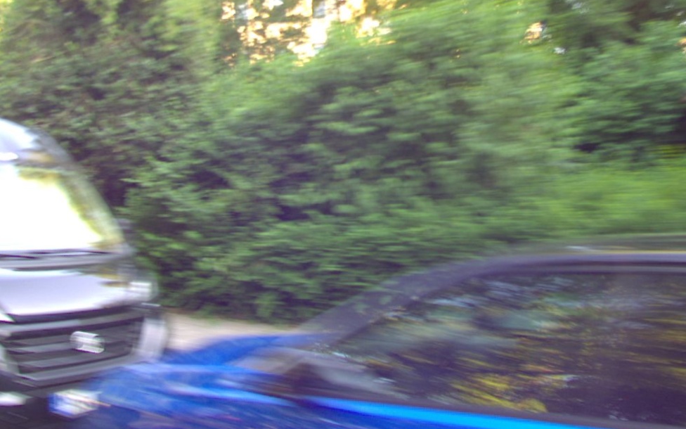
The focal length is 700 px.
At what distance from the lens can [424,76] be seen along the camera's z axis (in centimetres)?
920

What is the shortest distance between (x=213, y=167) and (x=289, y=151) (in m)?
1.27

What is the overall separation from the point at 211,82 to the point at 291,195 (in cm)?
342

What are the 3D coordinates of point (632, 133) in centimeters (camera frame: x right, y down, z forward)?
(504, -137, 1280)

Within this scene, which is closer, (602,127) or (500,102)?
(500,102)

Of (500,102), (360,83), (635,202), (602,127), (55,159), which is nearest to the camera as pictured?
(55,159)

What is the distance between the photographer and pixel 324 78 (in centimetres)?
951

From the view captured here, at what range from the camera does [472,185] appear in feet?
28.5

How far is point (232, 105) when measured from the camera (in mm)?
11463

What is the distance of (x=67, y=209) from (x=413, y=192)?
14.4 feet

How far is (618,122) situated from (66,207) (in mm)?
9961

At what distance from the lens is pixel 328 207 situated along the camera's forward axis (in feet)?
32.0

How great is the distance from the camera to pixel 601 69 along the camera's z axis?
43.2 feet

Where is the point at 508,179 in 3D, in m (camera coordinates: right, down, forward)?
(1.94, -0.40, 8.53)

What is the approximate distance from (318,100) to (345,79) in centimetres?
56

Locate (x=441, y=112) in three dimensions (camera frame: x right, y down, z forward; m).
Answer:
(1.19, -1.22, 8.82)

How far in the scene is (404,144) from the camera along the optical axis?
355 inches

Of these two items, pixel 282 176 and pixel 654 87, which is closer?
pixel 282 176

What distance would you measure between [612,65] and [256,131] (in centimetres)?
666

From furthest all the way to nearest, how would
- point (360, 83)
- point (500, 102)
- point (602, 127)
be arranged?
point (602, 127) → point (360, 83) → point (500, 102)

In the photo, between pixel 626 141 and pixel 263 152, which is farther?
pixel 626 141

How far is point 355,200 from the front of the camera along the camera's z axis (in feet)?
30.3

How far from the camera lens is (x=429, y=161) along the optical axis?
926cm
